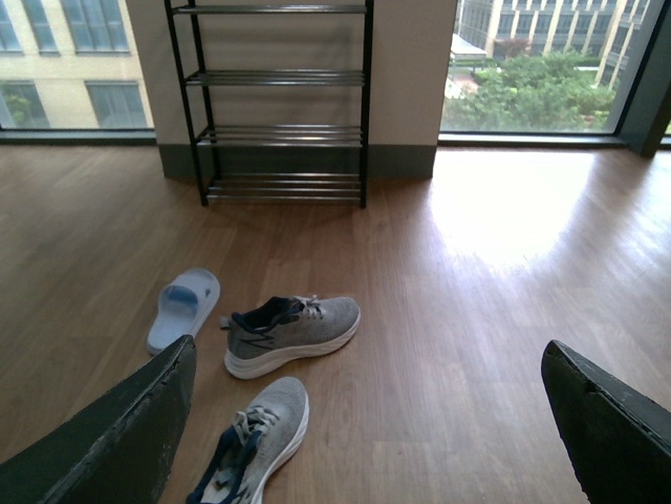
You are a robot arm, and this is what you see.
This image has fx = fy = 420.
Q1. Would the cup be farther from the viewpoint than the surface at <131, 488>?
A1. Not in frame.

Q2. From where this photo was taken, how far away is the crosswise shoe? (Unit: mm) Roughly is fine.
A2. 701 mm.

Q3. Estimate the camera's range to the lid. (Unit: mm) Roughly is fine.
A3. No lid in view.

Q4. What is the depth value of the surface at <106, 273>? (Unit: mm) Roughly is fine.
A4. 951 mm.

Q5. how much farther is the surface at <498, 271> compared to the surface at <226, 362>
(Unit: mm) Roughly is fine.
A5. 250 mm.

